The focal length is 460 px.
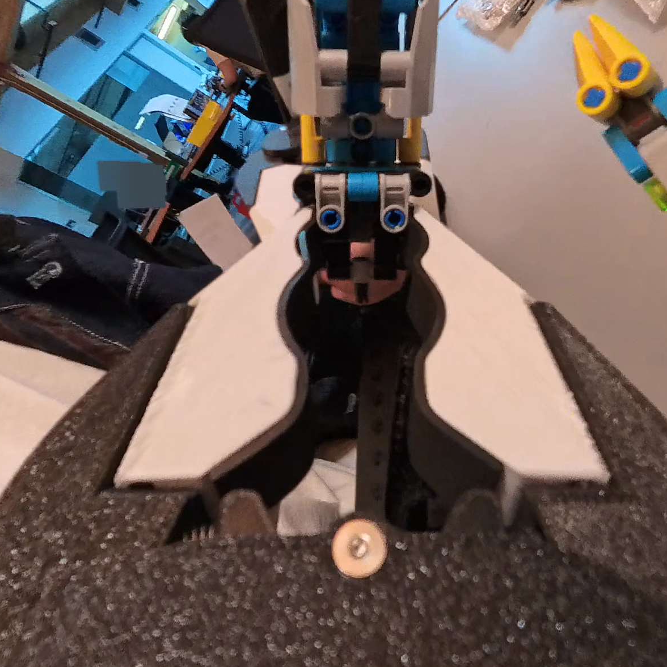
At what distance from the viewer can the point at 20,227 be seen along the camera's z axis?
370 millimetres

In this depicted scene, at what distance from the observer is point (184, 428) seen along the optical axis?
7.4cm

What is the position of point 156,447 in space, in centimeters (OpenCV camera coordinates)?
(-2.5, 1.5, 7.2)

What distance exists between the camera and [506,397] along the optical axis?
0.246 ft

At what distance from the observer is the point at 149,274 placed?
0.424 meters

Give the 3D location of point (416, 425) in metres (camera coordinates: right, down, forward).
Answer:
(0.014, 0.014, 0.078)

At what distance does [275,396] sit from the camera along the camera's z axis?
0.078 metres

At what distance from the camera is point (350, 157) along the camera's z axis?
12.4cm

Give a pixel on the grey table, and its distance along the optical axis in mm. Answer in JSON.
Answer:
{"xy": [557, 230], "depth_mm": 287}

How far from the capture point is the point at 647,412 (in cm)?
7.1

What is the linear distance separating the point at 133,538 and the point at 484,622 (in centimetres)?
4.2

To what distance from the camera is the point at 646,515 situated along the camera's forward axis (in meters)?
0.061
